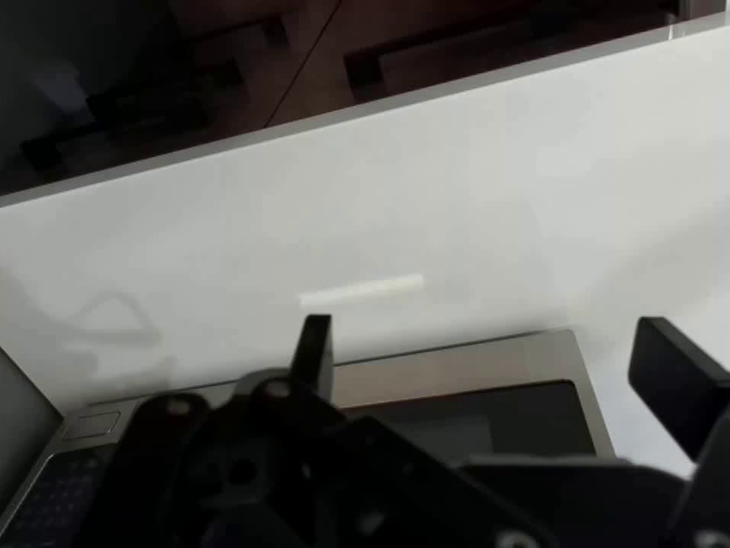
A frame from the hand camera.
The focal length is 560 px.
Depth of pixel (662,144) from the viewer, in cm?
47.1
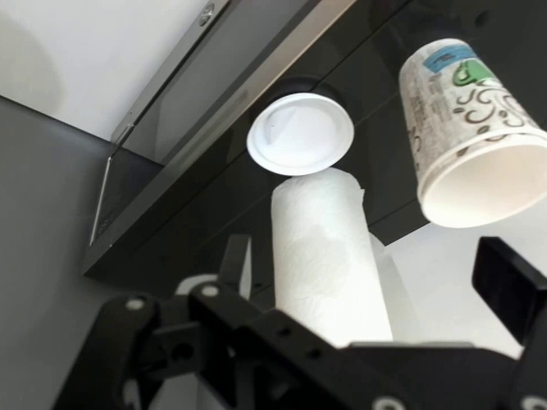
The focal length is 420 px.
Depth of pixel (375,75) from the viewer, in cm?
34.0
